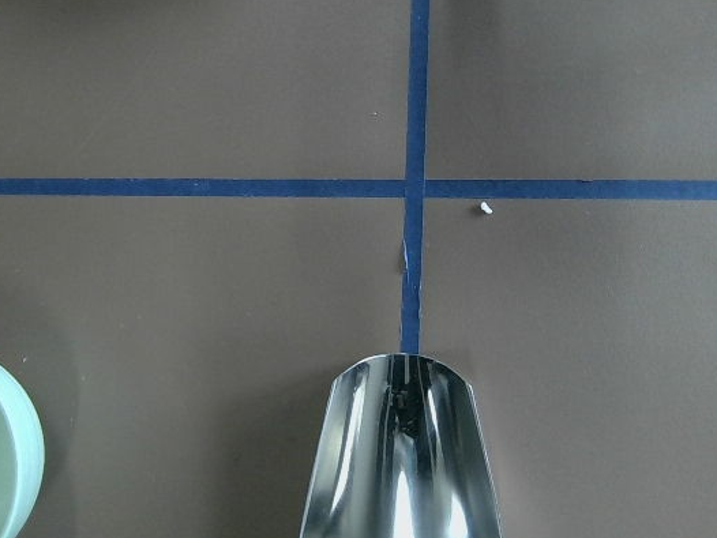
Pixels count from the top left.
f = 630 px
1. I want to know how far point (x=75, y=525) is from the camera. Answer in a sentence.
It's about 35.4 centimetres away.
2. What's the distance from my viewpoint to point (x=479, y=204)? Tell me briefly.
33.6 centimetres from the camera.
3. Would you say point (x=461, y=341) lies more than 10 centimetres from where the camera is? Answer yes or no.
yes
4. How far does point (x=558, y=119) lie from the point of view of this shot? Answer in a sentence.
The camera is 33.4 centimetres from point (x=558, y=119).
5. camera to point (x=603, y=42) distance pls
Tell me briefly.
Roughly 33.3 centimetres.
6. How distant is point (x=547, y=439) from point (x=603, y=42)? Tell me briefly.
approx 21.0 centimetres
